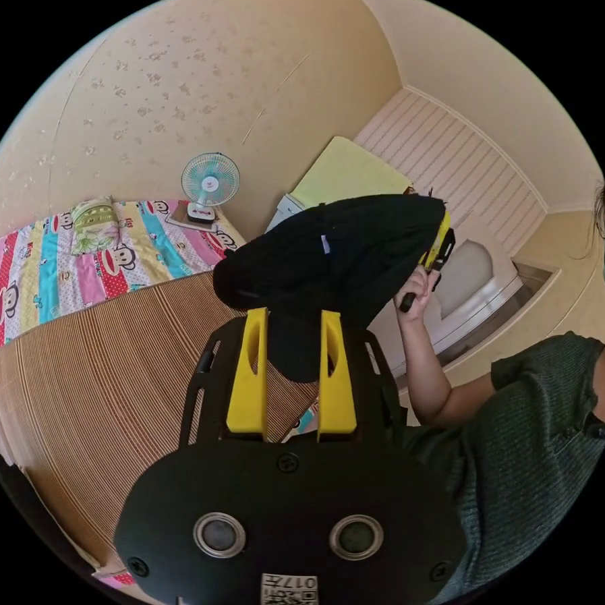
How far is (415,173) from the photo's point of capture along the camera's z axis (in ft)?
5.07

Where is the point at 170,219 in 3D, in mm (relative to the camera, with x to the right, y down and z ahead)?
(-811, -526, 950)

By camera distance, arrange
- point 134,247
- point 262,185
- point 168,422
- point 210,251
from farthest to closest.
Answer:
point 262,185 → point 210,251 → point 134,247 → point 168,422

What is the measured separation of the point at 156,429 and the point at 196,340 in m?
0.34

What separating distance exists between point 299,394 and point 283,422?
14.3 cm

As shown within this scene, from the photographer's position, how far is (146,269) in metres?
0.67

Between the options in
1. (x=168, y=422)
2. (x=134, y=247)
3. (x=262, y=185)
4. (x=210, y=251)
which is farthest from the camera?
(x=262, y=185)

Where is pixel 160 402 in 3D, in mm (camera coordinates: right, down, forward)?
(-430, 297, 428)

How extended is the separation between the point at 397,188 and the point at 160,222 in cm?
197.1

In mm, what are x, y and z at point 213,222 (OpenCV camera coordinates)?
(-612, -557, 1171)

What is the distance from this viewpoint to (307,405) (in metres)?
0.71

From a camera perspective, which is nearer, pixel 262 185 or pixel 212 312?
pixel 212 312

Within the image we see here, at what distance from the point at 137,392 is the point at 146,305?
1.096 ft

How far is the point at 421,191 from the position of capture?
62.36 inches

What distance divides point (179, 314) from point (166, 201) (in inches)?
37.70

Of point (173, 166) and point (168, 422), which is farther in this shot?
point (173, 166)

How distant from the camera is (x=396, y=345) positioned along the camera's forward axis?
7.270ft

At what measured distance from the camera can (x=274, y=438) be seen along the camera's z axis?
557 mm

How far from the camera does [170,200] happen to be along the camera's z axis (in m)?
1.04

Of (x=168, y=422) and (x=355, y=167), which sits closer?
(x=168, y=422)

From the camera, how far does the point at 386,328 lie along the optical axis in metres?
2.23

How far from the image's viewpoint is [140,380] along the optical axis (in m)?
0.43

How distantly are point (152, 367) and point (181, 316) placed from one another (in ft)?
0.77
